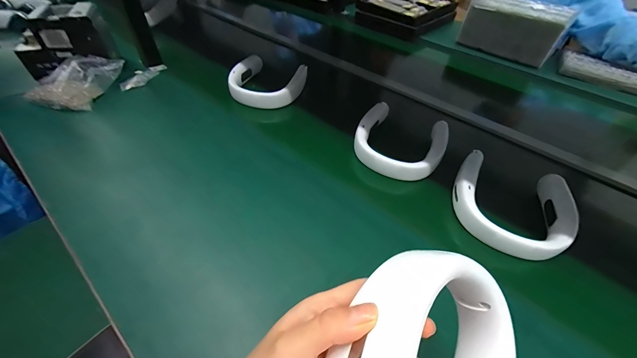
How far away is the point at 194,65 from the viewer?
0.99 meters

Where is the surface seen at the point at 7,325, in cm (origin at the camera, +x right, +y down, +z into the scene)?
(-68.5, 32.4, 59.2)

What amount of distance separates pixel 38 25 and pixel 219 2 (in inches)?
74.68

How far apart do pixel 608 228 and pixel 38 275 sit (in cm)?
229.7

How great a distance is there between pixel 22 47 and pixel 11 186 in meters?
0.35

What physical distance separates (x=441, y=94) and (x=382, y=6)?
0.49 meters

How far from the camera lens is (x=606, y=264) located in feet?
4.47

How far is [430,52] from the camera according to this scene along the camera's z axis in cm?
120.1

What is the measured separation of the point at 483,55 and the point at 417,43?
264 millimetres

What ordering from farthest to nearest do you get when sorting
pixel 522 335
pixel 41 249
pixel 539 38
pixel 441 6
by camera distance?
pixel 441 6 → pixel 539 38 → pixel 41 249 → pixel 522 335

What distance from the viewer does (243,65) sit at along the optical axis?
746mm

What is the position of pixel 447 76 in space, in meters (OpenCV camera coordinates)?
(0.588, -0.466, 1.221)

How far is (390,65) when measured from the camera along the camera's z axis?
69.09 inches

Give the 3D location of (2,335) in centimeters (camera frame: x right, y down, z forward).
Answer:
(-69.1, 34.3, 58.6)

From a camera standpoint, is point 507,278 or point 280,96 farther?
point 280,96

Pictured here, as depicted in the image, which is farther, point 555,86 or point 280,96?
point 555,86

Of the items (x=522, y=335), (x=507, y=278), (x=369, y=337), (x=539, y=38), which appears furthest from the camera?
(x=539, y=38)

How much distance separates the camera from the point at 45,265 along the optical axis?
0.64 meters

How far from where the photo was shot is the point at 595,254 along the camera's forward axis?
4.631 ft

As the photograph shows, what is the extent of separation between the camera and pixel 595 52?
100.2cm

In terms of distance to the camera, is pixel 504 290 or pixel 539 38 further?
pixel 539 38

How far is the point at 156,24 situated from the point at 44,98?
0.56 meters

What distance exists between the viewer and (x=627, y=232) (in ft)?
4.40
